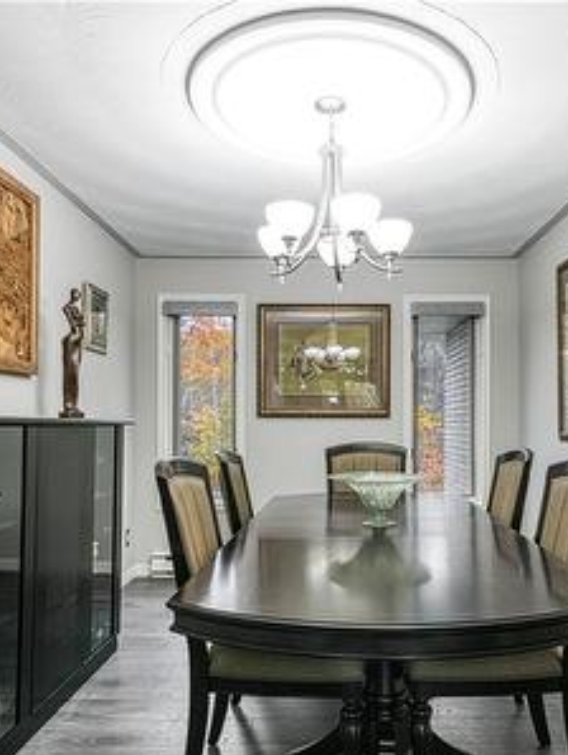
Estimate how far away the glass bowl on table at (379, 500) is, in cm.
247.9
